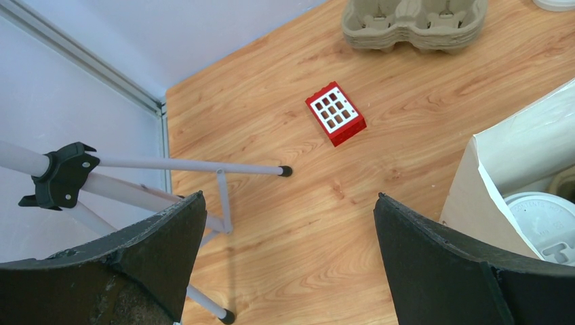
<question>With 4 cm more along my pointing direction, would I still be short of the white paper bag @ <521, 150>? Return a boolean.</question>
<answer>true</answer>
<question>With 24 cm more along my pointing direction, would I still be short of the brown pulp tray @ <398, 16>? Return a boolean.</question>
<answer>true</answer>
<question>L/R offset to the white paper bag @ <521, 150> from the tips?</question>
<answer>right by 7.0 in</answer>
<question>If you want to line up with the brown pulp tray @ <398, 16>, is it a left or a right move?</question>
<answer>right</answer>
